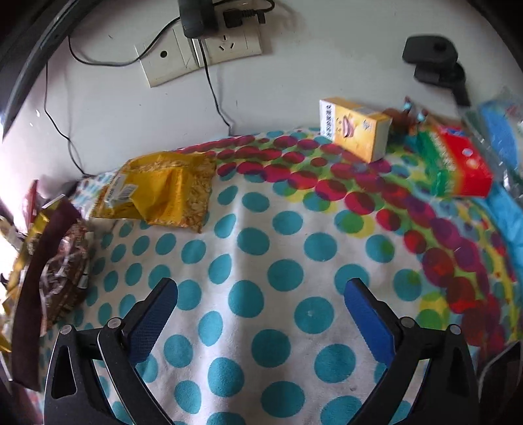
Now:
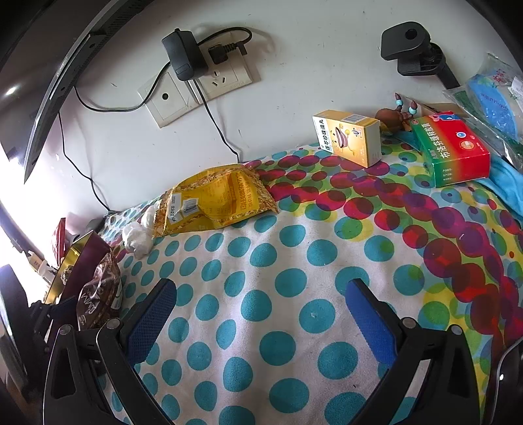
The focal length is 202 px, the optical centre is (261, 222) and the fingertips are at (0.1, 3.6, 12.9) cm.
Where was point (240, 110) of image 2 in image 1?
[242, 80]
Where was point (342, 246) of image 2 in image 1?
[342, 241]
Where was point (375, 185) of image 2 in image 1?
[377, 182]
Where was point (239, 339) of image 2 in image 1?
[228, 337]
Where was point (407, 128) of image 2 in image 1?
[411, 132]
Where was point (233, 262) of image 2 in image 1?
[219, 244]
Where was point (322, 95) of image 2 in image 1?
[333, 82]
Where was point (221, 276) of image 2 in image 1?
[205, 259]
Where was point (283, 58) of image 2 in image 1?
[301, 36]
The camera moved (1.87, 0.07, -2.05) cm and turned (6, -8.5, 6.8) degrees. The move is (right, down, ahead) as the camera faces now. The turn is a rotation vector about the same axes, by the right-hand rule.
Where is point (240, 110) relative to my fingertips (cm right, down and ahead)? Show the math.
Match in image 1: (242, 80)
Lens distortion: too large to triangulate
Estimated depth ~ 26.0 cm
Right of the camera ~ -2.9 cm
Down from the camera ~ -16.2 cm
From the fingertips = (right, down, depth) - fingertips = (-2.9, -16.2, 26.0) - (0.1, 3.6, 12.9) = (-3.0, -19.8, 13.1) cm
Is that point where the fingertips would close? no
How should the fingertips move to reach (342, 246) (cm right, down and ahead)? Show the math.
Match in image 1: (342, 241)
Lens distortion: small
Corrected for the turn = (342, 241) rotated by (-6, 8.5, -6.8) degrees = (384, 252)
Shift in x = 384 - 342 = 42 px
Pixels from centre = 384 - 261 = 123 px
Depth = (focal length * move right - pixels from centre * move ahead) / shift = (202 * 1.87 - 123 * (-2.05)) / 42 = (377.74 - (-252.15)) / 42 = 629.89 / 42 = 15.0 cm
Right of the camera ~ 6.5 cm
Down from the camera ~ 1.9 cm
From the fingertips = (right, down, depth) - fingertips = (6.5, 1.9, 15.0) - (0.1, 3.6, 12.9) = (6.4, -1.7, 2.1) cm
Is that point where the fingertips would close? no
